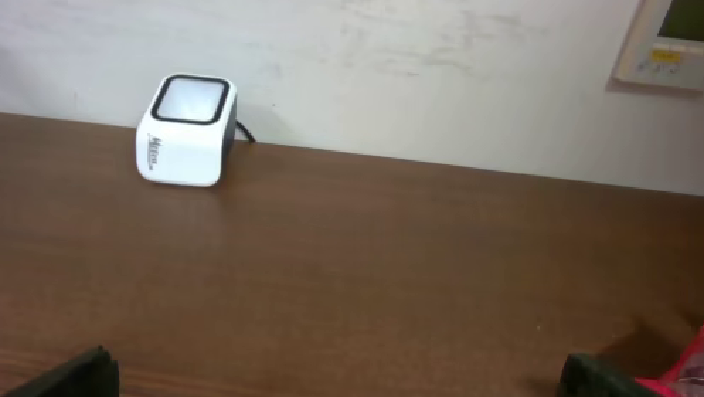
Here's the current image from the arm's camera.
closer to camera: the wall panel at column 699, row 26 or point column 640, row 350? Looks like point column 640, row 350.
